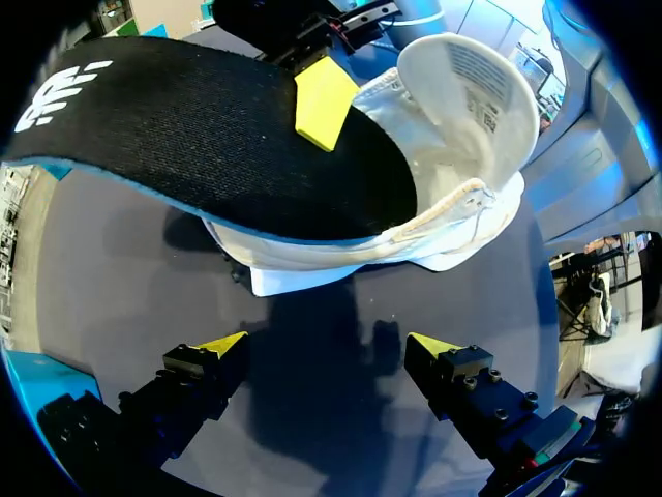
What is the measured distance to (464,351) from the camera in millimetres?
70

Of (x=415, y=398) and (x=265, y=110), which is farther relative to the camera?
(x=415, y=398)

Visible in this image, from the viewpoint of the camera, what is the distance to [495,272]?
0.610 ft

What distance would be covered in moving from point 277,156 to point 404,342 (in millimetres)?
163

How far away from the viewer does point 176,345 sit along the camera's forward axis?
0.144 metres

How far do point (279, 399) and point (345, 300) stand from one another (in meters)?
0.097

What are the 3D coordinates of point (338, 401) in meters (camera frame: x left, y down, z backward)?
(-0.008, 0.117, -0.145)

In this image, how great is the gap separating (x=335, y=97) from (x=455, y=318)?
0.634 ft

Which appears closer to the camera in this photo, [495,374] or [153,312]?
[495,374]

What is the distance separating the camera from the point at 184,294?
15.8 centimetres

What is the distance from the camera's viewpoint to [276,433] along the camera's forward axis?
0.133 m

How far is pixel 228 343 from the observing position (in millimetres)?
81

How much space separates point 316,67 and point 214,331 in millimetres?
187

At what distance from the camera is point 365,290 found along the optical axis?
172mm

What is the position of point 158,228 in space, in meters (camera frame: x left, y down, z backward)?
(0.172, -0.025, -0.171)

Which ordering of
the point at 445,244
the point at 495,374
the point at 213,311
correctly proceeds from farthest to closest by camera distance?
the point at 213,311 > the point at 445,244 > the point at 495,374

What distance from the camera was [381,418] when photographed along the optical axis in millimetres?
142

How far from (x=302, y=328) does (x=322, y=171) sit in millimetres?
120

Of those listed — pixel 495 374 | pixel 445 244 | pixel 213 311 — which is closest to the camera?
pixel 495 374

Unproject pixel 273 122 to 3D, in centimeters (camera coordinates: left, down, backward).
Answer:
(2.0, -4.6, -6.6)

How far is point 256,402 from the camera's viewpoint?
0.458ft

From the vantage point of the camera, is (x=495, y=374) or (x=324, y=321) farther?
(x=324, y=321)
